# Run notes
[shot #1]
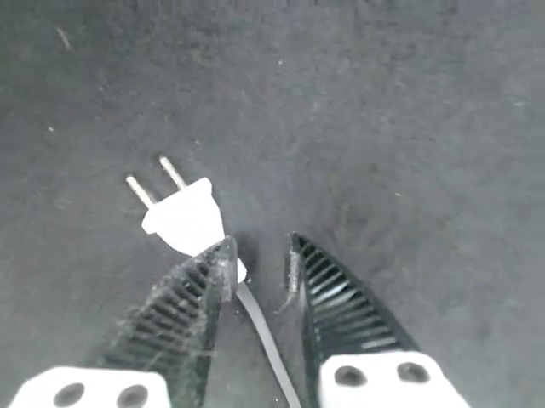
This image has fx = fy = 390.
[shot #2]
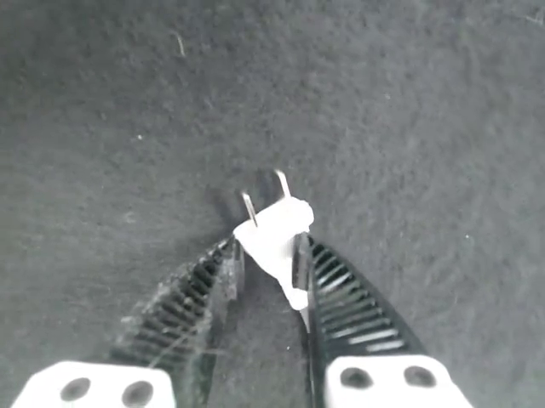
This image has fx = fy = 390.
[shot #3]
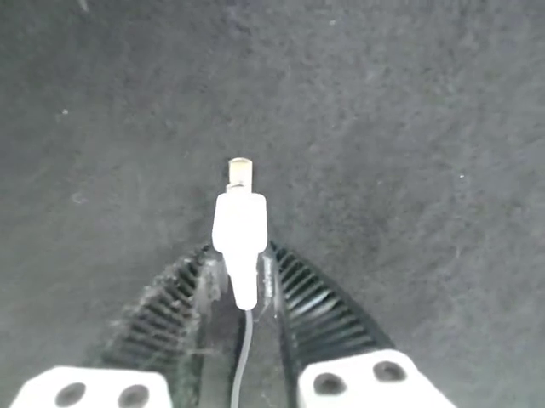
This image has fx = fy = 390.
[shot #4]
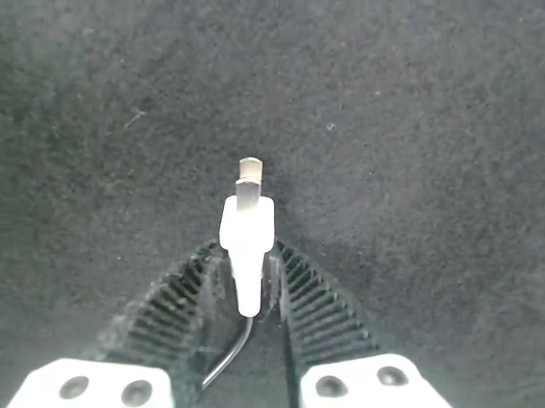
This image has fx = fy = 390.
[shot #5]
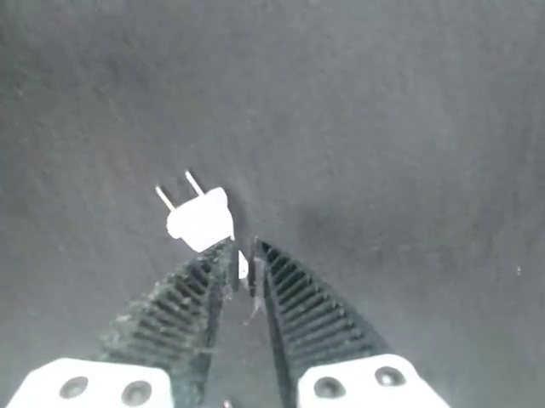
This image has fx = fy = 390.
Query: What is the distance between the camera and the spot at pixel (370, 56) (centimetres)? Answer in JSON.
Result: {"value_cm": 13}
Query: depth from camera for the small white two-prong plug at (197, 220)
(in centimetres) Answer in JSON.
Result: {"value_cm": 16}
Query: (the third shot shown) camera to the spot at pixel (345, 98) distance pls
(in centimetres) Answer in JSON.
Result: {"value_cm": 11}
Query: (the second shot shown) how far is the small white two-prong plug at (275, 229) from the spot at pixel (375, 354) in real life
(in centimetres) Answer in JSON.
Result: {"value_cm": 5}
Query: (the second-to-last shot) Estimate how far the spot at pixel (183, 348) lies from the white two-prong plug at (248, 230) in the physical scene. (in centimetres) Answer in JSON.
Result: {"value_cm": 4}
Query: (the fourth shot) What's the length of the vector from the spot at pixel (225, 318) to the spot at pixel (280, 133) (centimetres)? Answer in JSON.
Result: {"value_cm": 7}
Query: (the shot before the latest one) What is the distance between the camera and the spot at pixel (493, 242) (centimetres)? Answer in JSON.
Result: {"value_cm": 12}
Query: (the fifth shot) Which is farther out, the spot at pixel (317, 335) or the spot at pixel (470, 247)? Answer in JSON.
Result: {"value": "spot at pixel (470, 247)"}
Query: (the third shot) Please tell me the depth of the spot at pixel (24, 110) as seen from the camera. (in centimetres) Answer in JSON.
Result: {"value_cm": 10}
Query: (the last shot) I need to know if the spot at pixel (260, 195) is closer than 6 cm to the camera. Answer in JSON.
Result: {"value": false}
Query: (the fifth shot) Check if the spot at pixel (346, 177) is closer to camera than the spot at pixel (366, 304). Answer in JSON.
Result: {"value": true}
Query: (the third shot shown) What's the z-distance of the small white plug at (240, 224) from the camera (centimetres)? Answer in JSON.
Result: {"value_cm": 11}
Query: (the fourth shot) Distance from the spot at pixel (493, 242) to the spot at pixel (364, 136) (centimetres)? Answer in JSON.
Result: {"value_cm": 5}
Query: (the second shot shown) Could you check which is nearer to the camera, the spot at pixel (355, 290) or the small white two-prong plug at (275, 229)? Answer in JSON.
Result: {"value": "spot at pixel (355, 290)"}
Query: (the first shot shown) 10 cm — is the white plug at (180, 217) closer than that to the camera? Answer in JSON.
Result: {"value": false}
